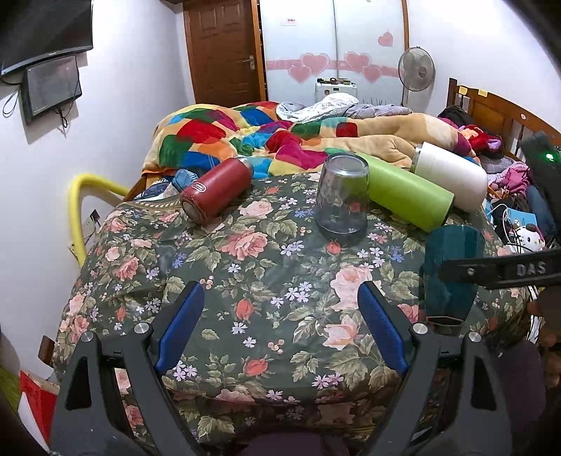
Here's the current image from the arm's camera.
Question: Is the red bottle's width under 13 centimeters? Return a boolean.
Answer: True

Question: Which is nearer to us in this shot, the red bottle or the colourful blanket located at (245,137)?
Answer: red bottle

